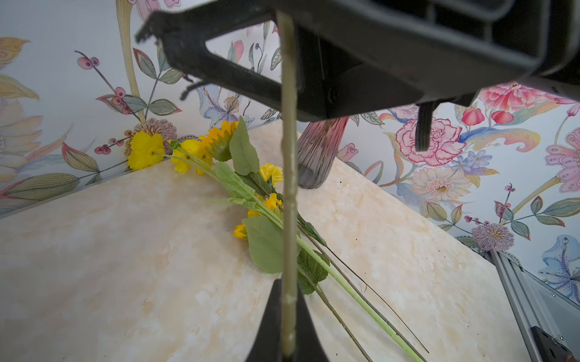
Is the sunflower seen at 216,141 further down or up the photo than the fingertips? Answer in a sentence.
In the photo, the sunflower seen at 216,141 appears further up.

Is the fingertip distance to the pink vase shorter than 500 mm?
Yep

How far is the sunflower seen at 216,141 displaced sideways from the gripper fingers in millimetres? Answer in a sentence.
Relative to the jaws, the side-to-side position of the sunflower seen at 216,141 is 117 mm to the left.

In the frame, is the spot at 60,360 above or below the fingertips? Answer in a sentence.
The spot at 60,360 appears below the fingertips in the frame.

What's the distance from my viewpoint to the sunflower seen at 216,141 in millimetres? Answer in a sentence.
The sunflower seen at 216,141 is at a depth of 336 mm.

